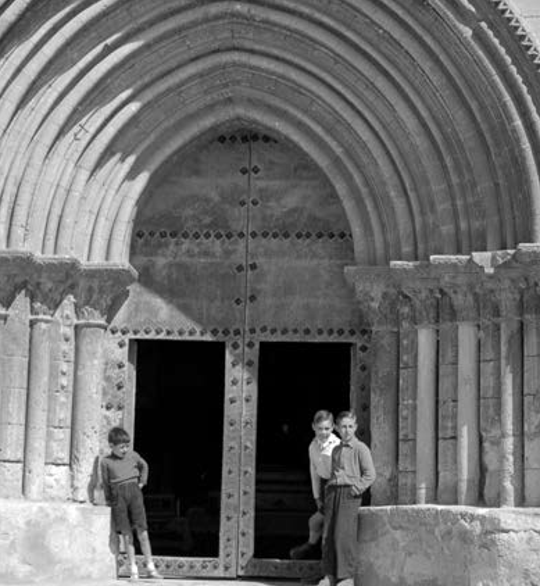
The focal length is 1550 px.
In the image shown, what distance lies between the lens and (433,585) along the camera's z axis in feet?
34.0

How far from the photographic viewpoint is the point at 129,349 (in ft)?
39.0

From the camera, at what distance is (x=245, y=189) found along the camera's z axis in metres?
12.0

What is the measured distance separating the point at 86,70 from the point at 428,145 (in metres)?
2.55

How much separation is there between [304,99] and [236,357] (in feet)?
6.66

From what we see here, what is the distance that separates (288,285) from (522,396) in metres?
2.26

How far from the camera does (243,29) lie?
37.4 feet

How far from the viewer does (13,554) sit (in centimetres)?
1068

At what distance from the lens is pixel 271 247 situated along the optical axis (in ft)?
39.1

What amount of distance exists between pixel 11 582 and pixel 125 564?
118 centimetres

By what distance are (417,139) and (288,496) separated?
3945 millimetres

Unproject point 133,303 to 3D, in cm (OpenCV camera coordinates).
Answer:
(-104, 8, 1192)

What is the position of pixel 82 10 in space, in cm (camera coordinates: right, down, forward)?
(-136, -204, 1113)

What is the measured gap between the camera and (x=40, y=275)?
11.1 metres

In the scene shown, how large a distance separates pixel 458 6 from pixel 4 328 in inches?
154

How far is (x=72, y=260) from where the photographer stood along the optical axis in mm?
11083

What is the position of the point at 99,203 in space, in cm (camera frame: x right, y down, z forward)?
(-127, -67, 1150)

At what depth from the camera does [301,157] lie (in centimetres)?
1197
